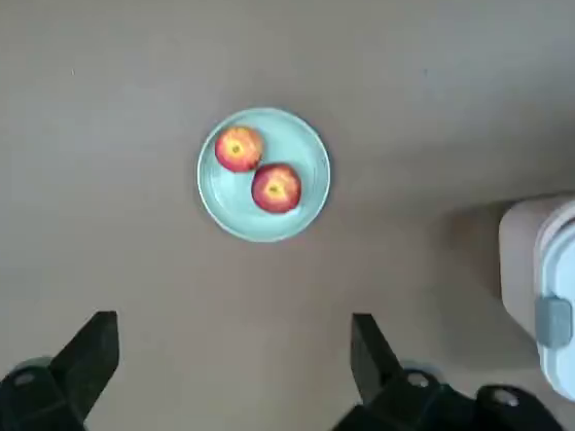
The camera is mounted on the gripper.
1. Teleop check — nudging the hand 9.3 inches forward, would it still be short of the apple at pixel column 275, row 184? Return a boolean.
True
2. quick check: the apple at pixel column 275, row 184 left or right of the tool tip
Right.
